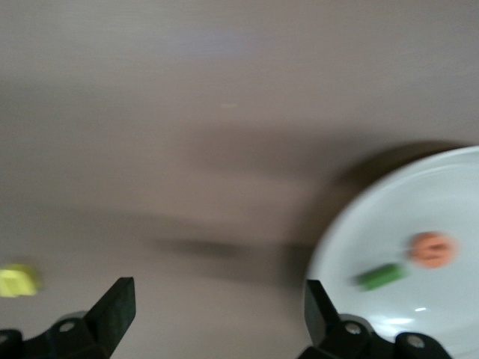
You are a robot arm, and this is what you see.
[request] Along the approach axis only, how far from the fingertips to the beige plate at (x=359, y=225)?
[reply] Roughly 32 mm.
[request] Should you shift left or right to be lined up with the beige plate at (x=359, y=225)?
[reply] Right.
